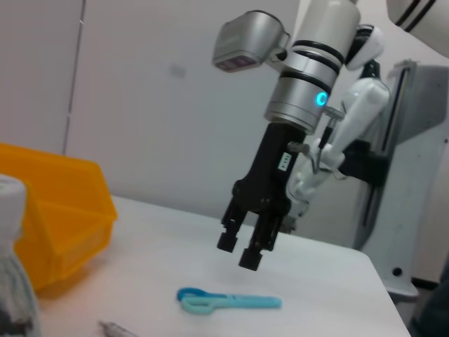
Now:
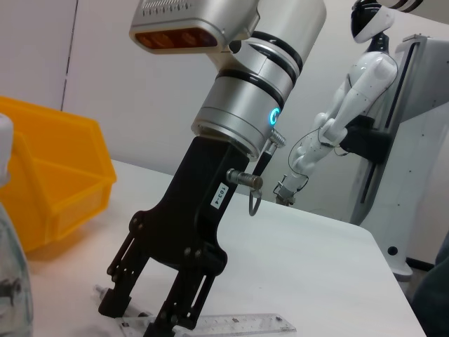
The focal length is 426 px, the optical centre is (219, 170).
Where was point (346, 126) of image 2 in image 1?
[343, 151]
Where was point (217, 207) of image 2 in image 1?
moved
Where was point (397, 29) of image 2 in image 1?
[390, 55]
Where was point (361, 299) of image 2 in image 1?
[356, 324]
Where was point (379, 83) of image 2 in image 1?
[372, 108]
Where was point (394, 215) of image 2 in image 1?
[397, 237]
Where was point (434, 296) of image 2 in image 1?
[440, 318]
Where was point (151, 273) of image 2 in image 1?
[152, 306]
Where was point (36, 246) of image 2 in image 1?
[42, 285]
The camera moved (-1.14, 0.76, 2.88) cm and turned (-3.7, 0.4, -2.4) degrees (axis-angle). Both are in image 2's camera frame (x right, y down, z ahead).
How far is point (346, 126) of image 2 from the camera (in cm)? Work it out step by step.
In image 1: (343, 151)
Lens distortion: small
Corrected for the turn = (343, 151) rotated by (3.7, -0.4, 2.4) degrees = (342, 129)
Parallax in x = 342 - 346 = -4 px, too small to triangulate
Depth by eye ≈ 190.0 cm
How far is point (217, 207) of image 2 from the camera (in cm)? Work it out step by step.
In image 1: it moved, so can't triangulate
Depth by eye ≈ 30.3 cm
